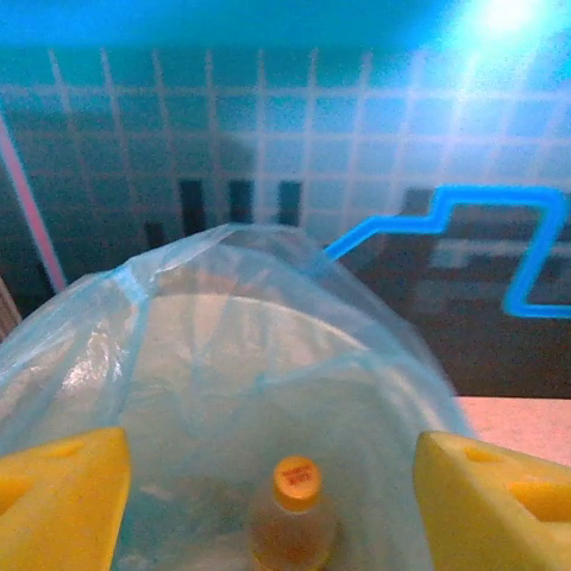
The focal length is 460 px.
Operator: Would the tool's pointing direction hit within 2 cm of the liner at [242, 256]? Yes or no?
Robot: No
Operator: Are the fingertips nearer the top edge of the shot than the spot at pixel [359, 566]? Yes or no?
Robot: Yes
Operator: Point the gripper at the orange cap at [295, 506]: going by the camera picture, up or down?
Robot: Down
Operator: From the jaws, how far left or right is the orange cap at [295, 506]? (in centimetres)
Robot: Right by 1.5 cm
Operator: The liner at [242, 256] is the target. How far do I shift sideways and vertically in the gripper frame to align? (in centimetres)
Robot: Left by 1.8 cm, then down by 3.7 cm
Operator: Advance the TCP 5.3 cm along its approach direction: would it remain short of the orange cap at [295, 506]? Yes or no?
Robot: Yes
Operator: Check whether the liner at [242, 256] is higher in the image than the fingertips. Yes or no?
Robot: Yes
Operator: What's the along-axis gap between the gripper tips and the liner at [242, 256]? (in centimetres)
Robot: Approx. 18.5 cm
